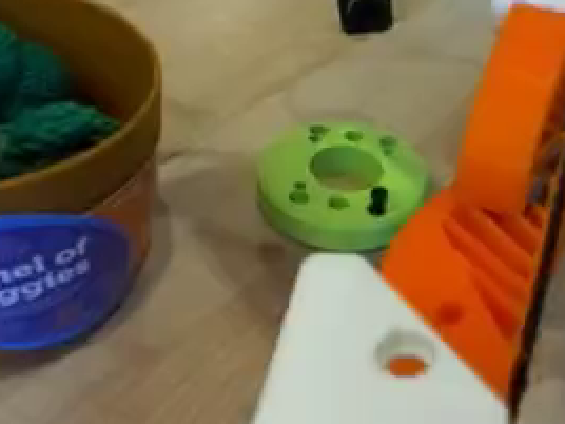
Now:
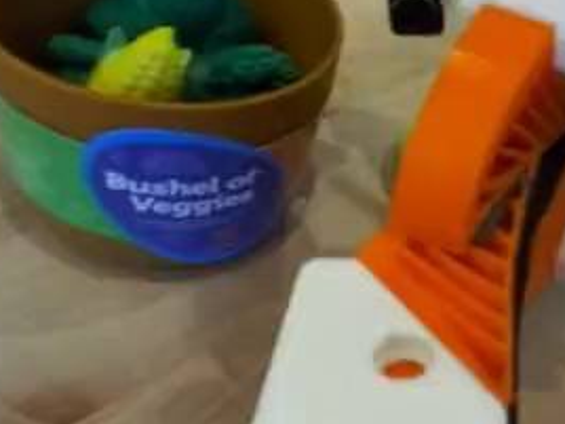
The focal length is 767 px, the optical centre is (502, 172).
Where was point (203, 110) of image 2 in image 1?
[7, 187]
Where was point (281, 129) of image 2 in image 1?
[107, 189]
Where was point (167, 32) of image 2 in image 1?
out of view
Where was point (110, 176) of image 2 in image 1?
out of view
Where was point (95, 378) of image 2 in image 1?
out of view
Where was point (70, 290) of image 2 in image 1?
out of view
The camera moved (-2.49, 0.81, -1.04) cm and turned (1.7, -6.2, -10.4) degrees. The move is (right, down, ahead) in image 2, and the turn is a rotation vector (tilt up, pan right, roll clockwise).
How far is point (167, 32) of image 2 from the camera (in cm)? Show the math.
In image 1: out of view, so can't triangulate
Depth ≈ 26.9 cm
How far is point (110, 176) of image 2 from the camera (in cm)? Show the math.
In image 1: out of view, so can't triangulate
Depth ≈ 27.2 cm
